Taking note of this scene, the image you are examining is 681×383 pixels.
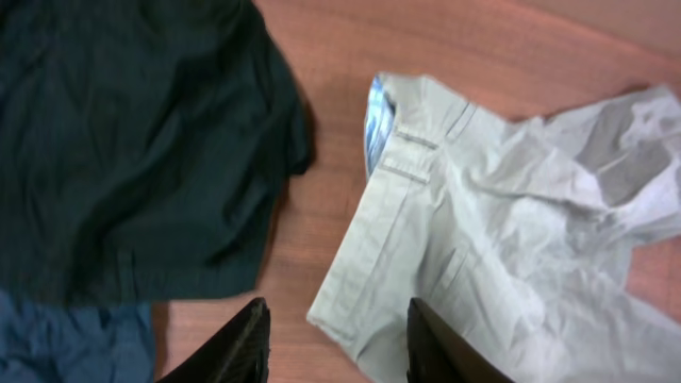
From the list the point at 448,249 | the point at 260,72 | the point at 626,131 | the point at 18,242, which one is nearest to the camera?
the point at 18,242

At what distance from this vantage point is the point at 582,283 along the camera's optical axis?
40.7 cm

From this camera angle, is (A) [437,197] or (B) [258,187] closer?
(B) [258,187]

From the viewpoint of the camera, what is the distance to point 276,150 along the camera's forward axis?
315mm

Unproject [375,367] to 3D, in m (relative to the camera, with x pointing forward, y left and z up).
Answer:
(0.348, -0.034, -0.178)

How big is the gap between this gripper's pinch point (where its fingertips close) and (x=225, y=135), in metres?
0.231

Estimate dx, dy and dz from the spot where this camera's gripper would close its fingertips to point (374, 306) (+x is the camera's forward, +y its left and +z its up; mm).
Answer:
(240, -33, -78)

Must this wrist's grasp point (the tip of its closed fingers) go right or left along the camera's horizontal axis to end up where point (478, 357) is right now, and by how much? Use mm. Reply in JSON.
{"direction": "right", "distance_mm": 26}

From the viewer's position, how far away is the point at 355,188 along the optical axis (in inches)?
15.19

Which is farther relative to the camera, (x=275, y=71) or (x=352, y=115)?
(x=352, y=115)

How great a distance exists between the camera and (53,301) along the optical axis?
0.253 m

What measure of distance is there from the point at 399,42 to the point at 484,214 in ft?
0.747

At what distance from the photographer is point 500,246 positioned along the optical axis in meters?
0.366

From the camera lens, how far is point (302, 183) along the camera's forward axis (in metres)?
0.372

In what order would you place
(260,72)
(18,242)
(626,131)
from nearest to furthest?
(18,242) < (260,72) < (626,131)

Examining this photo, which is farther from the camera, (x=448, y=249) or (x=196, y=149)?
(x=448, y=249)

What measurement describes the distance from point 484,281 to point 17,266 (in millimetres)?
389

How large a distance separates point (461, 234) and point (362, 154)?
13.6 centimetres

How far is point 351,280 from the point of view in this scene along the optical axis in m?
0.336

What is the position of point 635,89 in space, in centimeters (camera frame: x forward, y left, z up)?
(50.2, -43.3, 15.0)

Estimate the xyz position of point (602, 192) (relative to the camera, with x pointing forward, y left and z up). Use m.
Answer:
(0.401, -0.307, 0.000)

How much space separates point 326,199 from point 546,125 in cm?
31.0

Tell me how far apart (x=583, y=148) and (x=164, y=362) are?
1.751 feet

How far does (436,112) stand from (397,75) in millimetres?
79

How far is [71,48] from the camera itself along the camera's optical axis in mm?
242

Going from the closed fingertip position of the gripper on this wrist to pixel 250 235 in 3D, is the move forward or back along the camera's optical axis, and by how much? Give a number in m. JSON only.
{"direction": "forward", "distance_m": 0.219}

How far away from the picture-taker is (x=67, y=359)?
0.897 feet
